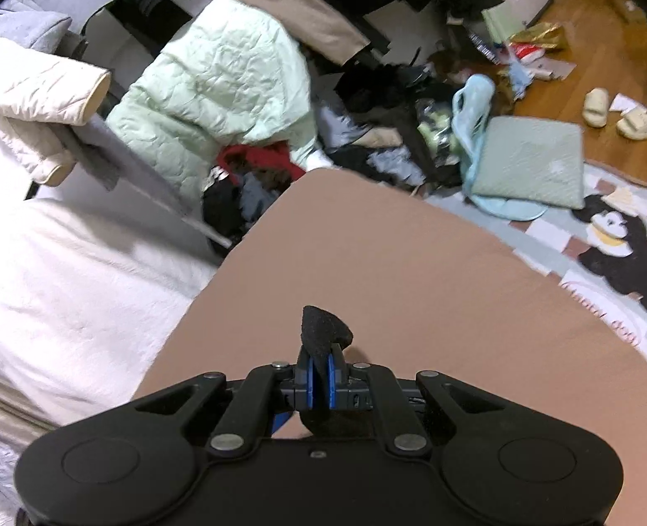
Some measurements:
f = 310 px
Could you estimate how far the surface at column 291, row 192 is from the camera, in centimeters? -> 51.7
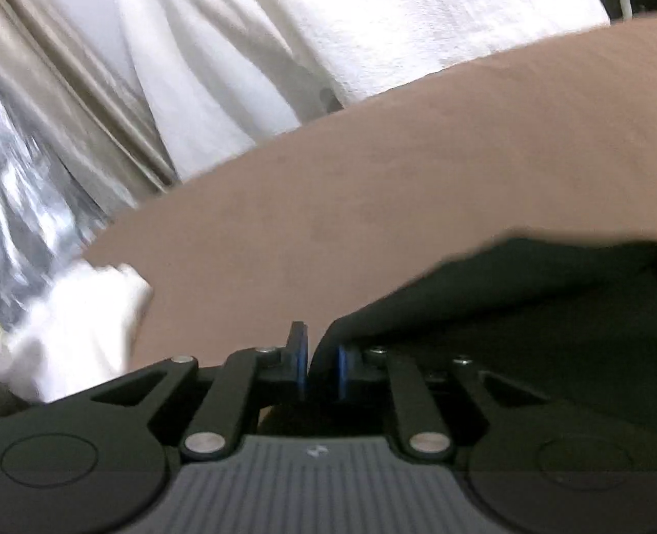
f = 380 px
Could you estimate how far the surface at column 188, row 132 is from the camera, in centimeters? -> 70.1
